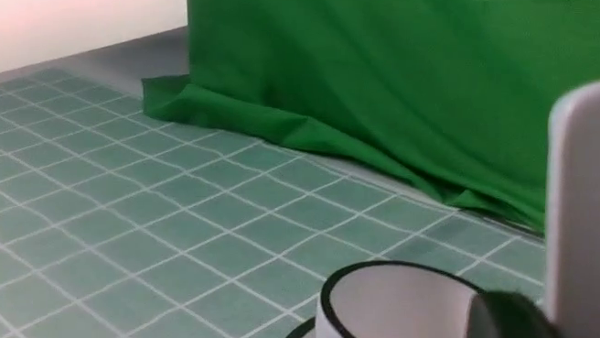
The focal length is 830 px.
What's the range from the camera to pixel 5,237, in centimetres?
That's 55.6 centimetres.
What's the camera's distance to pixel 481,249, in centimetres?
Estimated at 53.1 centimetres.
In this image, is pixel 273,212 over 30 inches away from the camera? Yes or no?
no
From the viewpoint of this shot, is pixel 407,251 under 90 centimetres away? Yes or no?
yes
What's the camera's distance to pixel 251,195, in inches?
23.9 inches, roughly.
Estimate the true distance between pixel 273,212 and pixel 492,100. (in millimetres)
The distance is about 167 millimetres.
